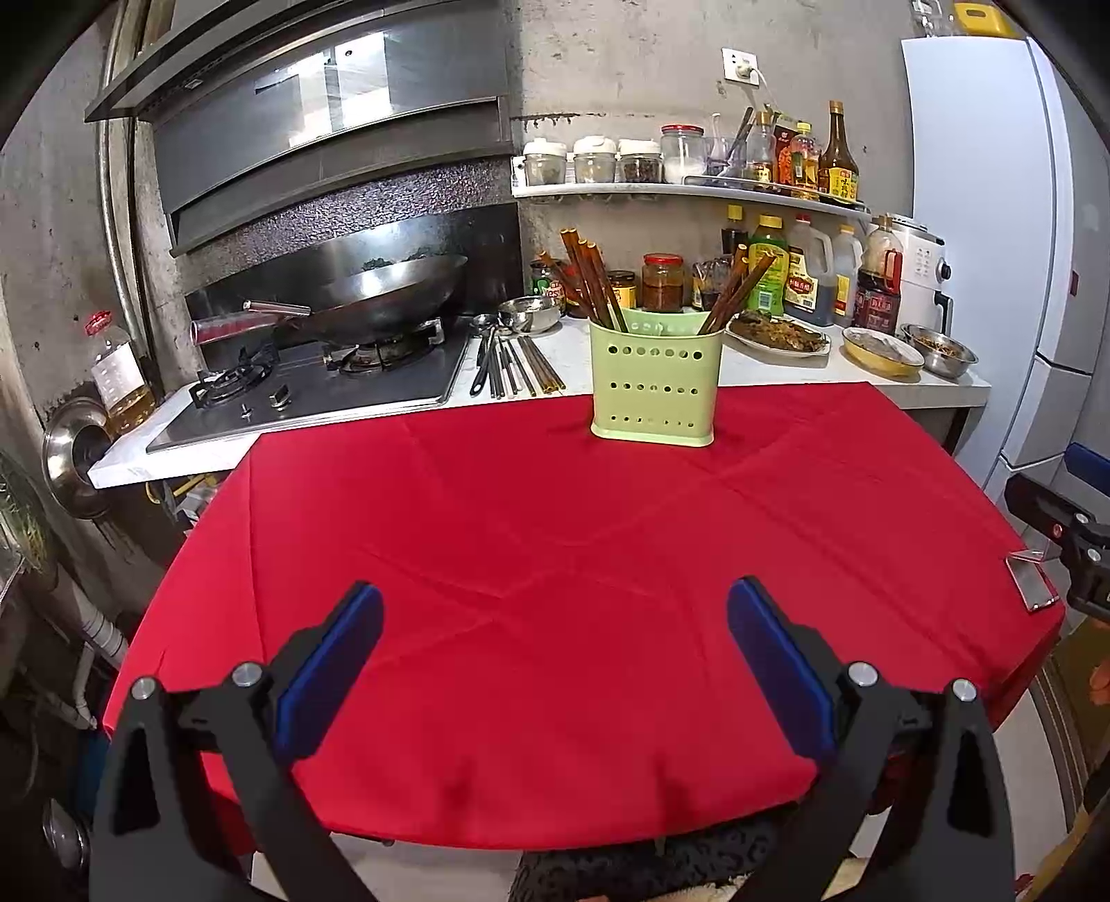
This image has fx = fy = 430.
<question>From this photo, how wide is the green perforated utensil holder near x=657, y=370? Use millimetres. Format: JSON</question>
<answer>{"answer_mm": 133}</answer>
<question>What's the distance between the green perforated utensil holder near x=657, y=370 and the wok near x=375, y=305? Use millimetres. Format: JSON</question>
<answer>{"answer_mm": 428}</answer>
